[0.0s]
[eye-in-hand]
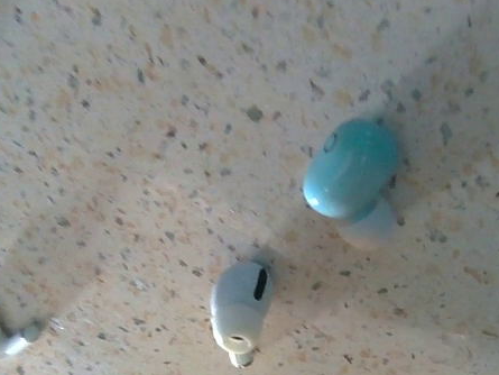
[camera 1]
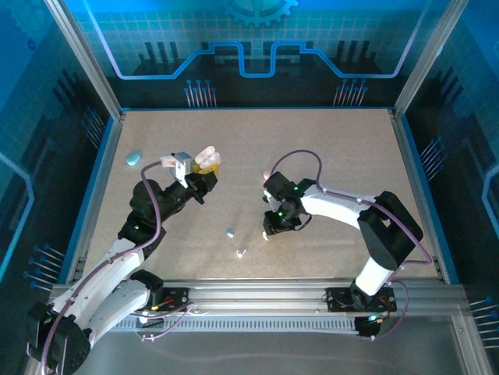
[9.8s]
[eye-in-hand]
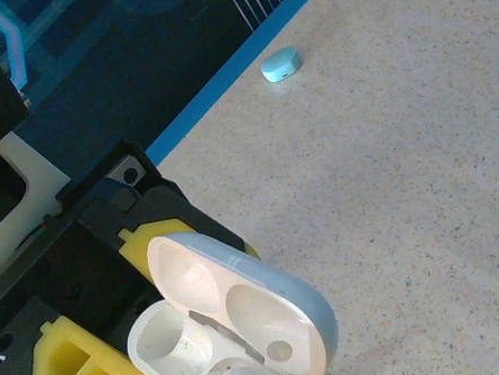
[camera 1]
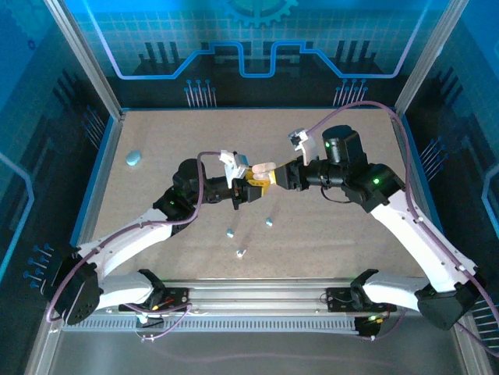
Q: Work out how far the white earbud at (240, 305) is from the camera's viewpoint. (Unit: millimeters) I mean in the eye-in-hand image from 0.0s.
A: 109 mm
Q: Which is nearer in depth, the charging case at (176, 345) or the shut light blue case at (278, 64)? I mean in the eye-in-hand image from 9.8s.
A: The charging case
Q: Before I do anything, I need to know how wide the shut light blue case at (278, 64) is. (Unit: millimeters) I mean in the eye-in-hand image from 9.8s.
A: 60 mm
